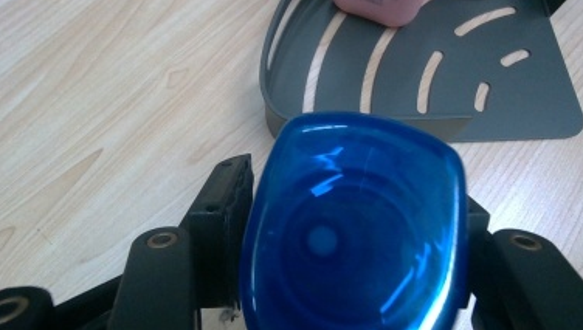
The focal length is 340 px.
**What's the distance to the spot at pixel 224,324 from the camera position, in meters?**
About 0.195 meters from the camera.

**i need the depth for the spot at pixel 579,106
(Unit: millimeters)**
Estimated at 237 millimeters.

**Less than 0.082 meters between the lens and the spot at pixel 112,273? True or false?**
false

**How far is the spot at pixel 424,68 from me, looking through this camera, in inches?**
It's 9.9 inches away.

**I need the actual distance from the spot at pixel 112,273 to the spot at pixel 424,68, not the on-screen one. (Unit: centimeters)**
25.5 centimeters or so.

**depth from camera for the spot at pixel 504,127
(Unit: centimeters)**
Roughly 23.3 centimeters.

